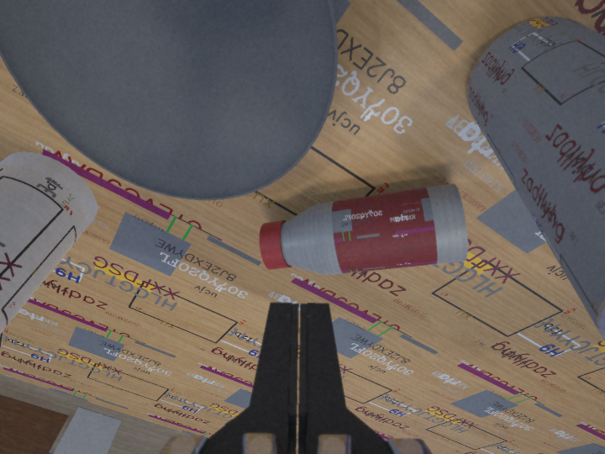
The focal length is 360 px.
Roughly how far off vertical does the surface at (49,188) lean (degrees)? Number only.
0

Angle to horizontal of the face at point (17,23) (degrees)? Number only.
30

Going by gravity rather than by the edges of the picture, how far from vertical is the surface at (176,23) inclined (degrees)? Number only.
90

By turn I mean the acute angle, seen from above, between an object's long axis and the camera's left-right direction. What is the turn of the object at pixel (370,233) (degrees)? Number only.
15

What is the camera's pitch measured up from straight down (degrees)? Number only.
42

